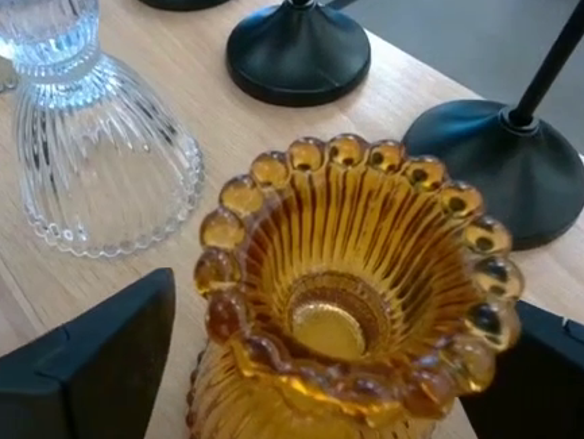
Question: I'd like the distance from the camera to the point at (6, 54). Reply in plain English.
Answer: 0.108 meters or so.

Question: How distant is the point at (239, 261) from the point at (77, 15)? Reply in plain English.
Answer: Approximately 0.082 meters.

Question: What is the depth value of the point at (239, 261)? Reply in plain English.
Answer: Approximately 0.070 meters.

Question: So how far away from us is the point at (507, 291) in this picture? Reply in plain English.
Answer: Approximately 0.073 meters.

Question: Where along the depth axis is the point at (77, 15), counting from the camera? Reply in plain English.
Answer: 0.106 meters from the camera.

